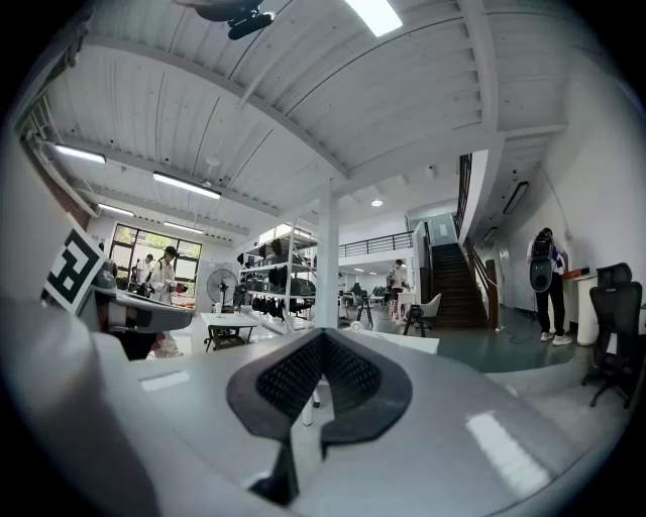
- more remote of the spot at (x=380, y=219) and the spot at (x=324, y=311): spot at (x=380, y=219)
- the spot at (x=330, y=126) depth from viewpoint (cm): 142
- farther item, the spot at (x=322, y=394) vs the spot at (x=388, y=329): spot at (x=388, y=329)
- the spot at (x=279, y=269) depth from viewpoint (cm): 186
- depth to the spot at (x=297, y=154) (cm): 185
